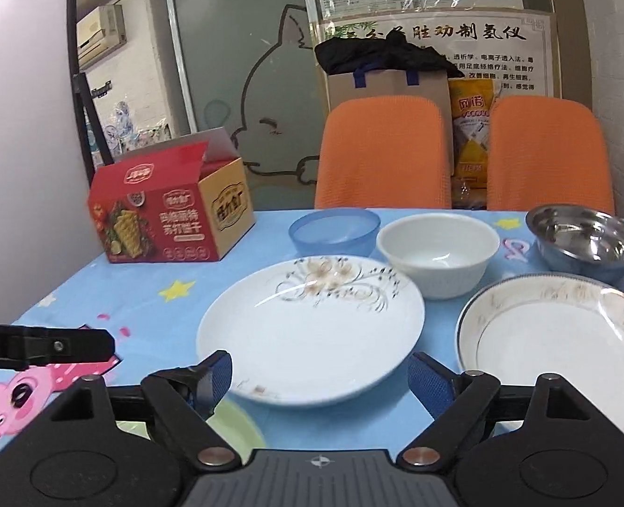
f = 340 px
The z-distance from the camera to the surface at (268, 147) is 160.0 centimeters.
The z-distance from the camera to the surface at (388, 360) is 22.4 centimeters.
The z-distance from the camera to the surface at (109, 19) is 141.4 centimeters.
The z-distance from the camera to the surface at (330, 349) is 27.1 centimeters.
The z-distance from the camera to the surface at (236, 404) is 23.2 centimeters.
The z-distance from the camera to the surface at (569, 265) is 25.9 centimeters.
